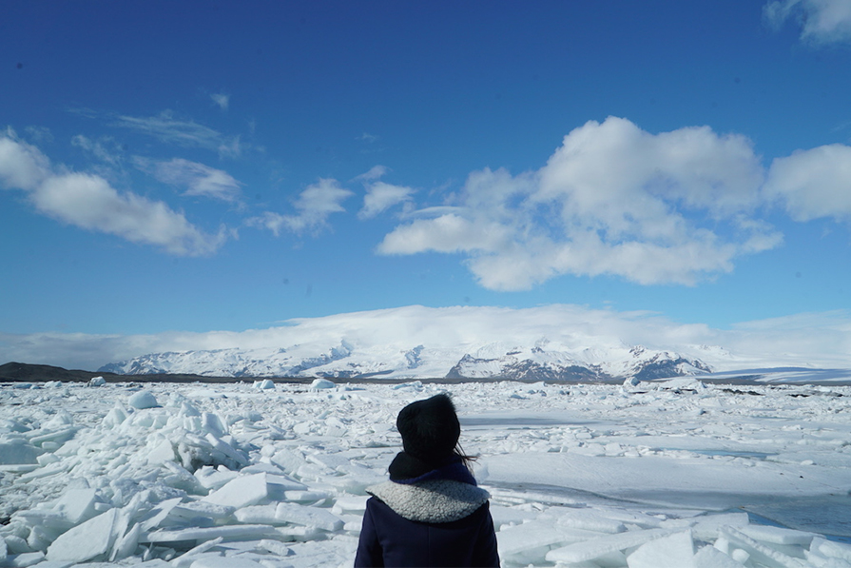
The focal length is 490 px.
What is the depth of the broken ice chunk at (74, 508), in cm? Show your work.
Opposite edges: (53, 508), (93, 508)
True span ≈ 32.9 cm
Span in the image = 93 - 53 = 40 px
Depth = focal length × true span / span in the image = 490 × 32.9 / 40 = 403.0 cm
